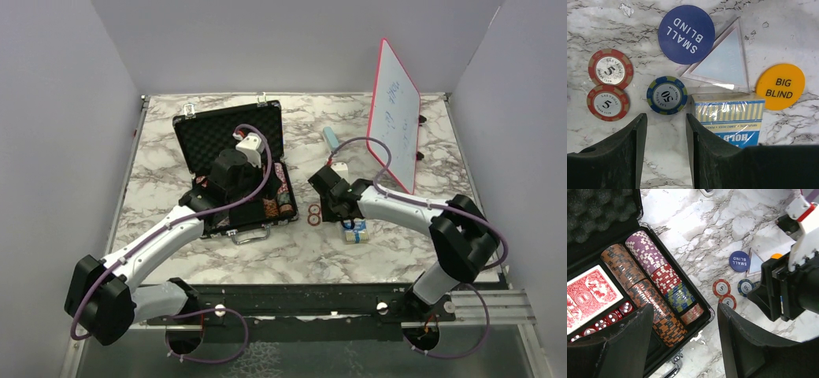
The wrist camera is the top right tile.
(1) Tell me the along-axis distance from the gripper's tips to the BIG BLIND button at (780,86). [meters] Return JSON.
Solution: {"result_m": 0.033}
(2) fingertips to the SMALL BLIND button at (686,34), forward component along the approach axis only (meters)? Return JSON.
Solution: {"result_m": 0.049}
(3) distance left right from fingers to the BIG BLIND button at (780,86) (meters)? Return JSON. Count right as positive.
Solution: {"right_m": 0.112}
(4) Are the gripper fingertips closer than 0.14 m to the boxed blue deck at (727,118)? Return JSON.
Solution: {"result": true}
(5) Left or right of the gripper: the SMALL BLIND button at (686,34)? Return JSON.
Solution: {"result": "right"}
